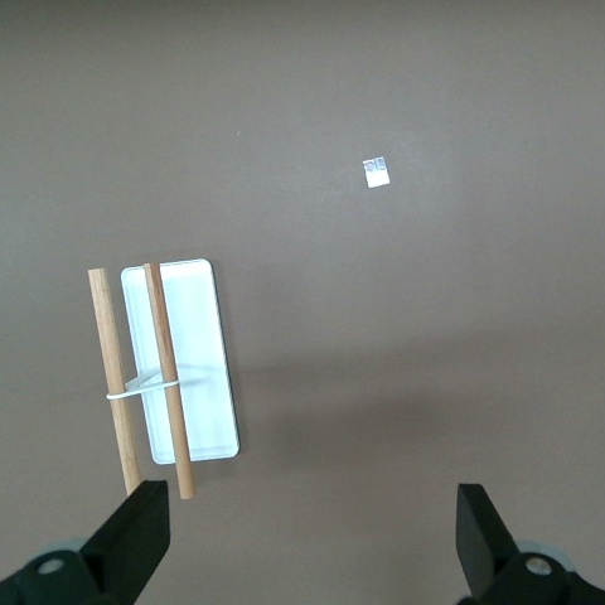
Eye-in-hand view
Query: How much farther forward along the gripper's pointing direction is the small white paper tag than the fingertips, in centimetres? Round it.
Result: 40 cm
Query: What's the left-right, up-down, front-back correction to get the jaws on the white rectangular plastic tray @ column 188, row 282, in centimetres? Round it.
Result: left by 17 cm; up by 6 cm; forward by 41 cm
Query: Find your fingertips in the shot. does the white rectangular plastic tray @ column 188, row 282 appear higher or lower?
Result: higher
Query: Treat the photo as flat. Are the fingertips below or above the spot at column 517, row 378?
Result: below
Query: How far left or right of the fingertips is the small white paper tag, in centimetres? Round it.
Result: right by 4 cm
